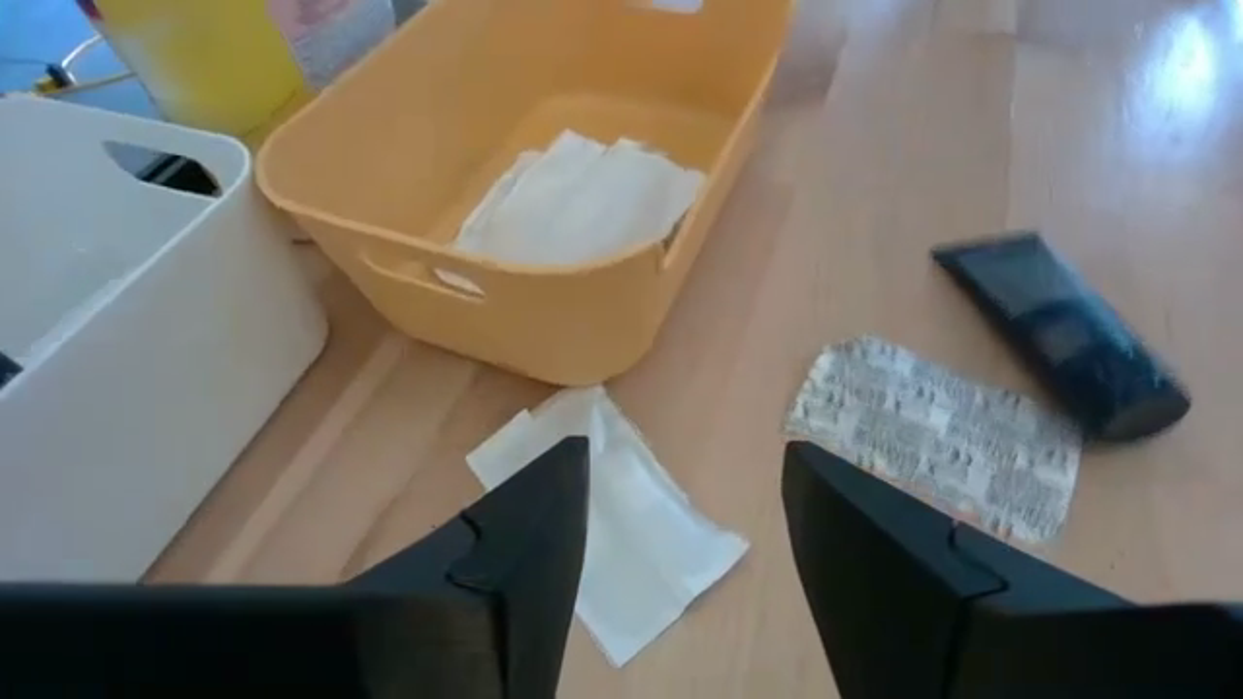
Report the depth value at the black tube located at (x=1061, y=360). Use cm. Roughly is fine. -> Approximately 22 centimetres.
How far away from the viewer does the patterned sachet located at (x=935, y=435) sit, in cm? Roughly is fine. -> Approximately 22 centimetres.
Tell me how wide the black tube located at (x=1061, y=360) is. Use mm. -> Approximately 37 millimetres.
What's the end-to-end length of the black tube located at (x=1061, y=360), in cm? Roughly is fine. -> Approximately 10 centimetres.
